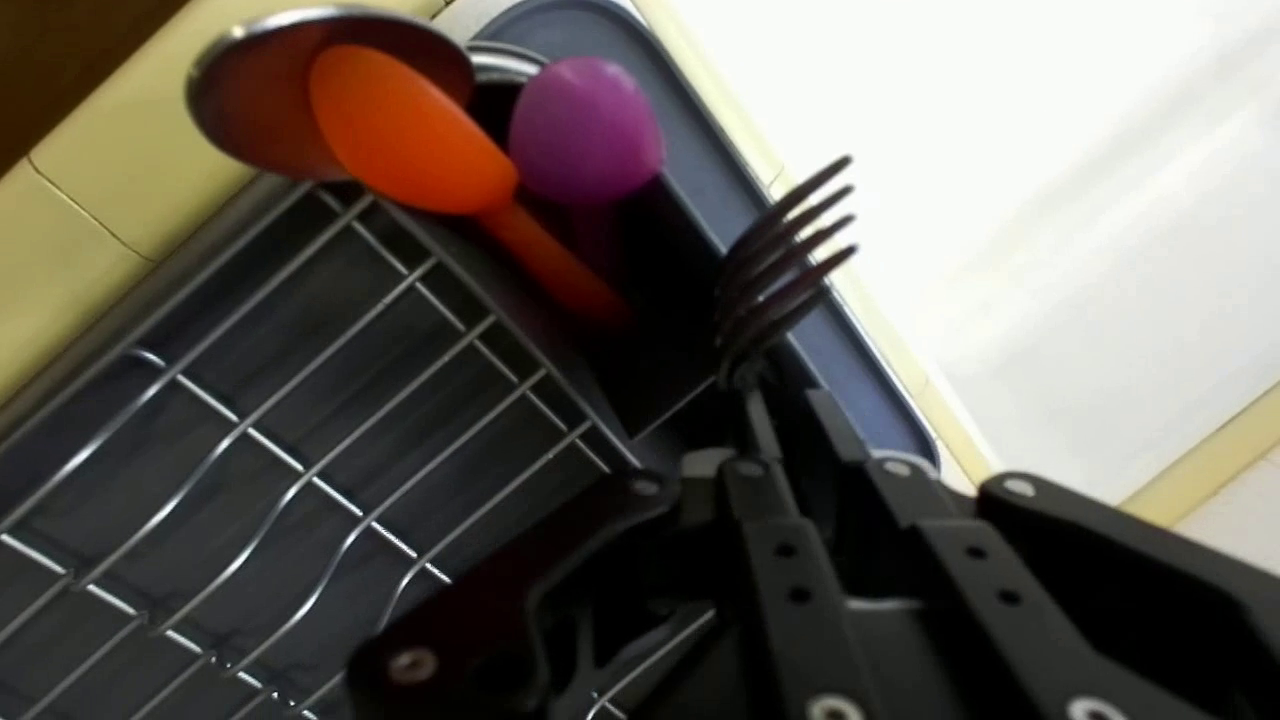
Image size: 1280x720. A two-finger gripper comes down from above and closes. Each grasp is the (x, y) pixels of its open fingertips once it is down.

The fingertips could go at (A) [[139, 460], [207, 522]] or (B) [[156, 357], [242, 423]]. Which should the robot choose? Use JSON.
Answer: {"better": "A", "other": "misses"}

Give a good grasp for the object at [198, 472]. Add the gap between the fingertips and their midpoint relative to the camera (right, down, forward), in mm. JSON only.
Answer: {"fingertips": [[143, 473], [204, 513]], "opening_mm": 26, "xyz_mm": [-178, 49, 277]}

